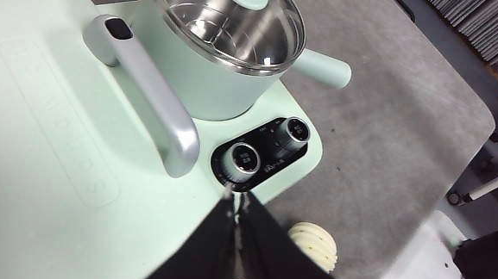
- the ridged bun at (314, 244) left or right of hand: Right.
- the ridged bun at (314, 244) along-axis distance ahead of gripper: 23cm.
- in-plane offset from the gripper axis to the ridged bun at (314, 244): Right: 8cm, then down: 20cm.
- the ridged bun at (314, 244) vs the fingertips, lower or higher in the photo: Lower.
